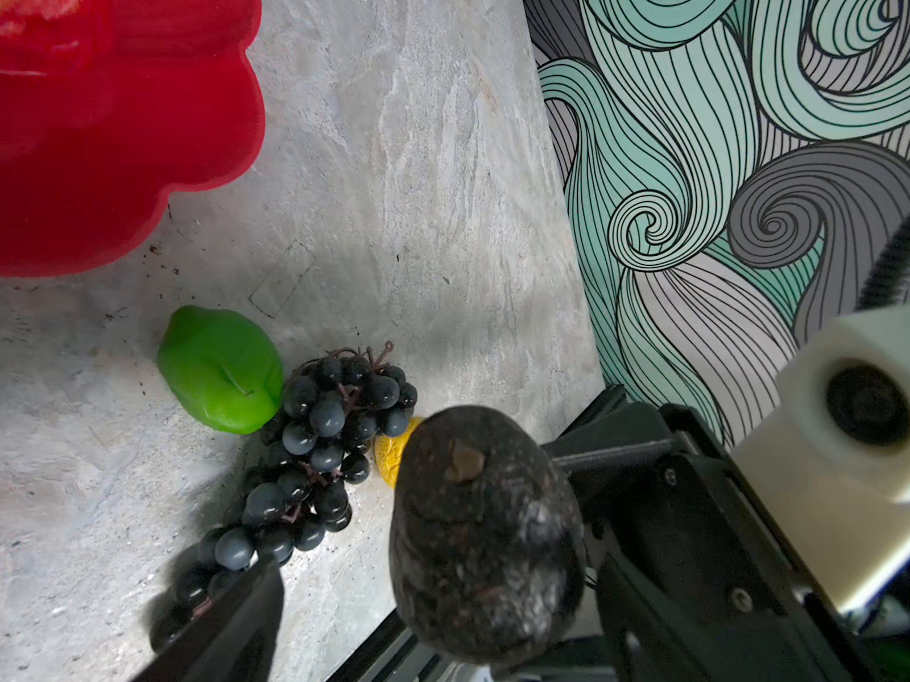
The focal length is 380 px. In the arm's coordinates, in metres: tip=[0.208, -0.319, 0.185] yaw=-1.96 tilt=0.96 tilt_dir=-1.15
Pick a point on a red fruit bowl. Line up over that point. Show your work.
Red fruit bowl: pixel (78, 107)
Spot straight below the gripper: (436, 572)
Gap right in the picture ≈ -0.078 m
Gap up in the picture ≈ 0.179 m
Picture right, in the arm's axes = (cos(yaw), sin(yaw)) = (cos(-1.96), sin(-1.96)) = (-0.379, -0.925)
Picture up, in the arm's axes = (-sin(yaw), cos(yaw)) = (0.925, -0.379)
Move = gap right × picture right + gap up × picture up = -0.078 × (-0.379, -0.925) + 0.179 × (0.925, -0.379) = (0.195, 0.004) m
Target = tip + move = (0.208, -0.319) + (0.195, 0.004) = (0.403, -0.315) m
Length of the move = √(0.195² + 0.004²) = 0.195 m
Already lined up (within 0.02 m)? 0.195 ≥ 0.02, so no
